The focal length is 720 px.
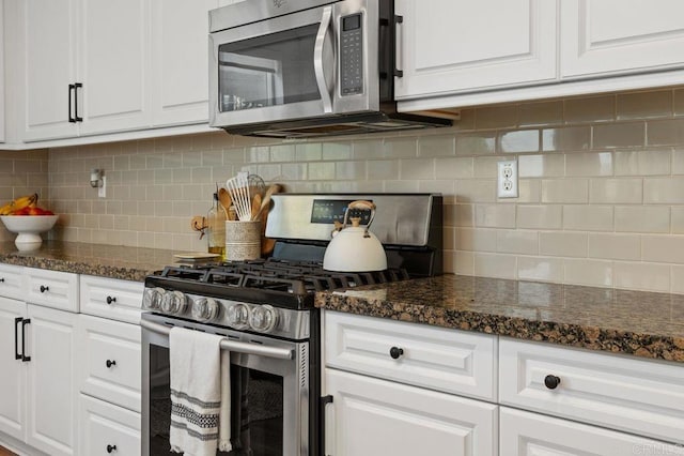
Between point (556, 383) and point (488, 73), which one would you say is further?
point (488, 73)

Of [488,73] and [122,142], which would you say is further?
[122,142]

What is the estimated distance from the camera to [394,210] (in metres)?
2.34

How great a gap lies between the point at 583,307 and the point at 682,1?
693mm

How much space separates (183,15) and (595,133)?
1570 millimetres

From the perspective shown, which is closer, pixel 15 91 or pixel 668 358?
pixel 668 358

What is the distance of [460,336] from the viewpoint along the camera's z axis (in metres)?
1.61

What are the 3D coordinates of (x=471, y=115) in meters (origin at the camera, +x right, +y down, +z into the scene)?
(0.41, -0.35, 2.27)

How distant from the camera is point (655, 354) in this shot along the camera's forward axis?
1.31 m

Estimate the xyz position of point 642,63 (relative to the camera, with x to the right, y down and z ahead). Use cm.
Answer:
(66, -36, 159)

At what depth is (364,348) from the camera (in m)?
1.79

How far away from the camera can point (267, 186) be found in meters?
2.90

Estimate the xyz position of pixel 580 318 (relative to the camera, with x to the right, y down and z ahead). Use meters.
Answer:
(0.49, 0.19, 1.49)

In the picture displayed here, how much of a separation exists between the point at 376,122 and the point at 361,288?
52 centimetres

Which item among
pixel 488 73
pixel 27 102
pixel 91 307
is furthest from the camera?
pixel 27 102

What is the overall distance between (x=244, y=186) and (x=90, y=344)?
2.74 ft

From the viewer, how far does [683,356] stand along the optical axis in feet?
4.19

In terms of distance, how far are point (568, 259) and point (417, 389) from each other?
26.2 inches

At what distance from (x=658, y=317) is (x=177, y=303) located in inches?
53.4

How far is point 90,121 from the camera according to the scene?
3.18 meters

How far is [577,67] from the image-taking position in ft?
5.54

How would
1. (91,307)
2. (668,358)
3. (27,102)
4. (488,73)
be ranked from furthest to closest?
(27,102) > (91,307) > (488,73) > (668,358)

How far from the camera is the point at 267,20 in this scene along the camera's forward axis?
7.66 ft
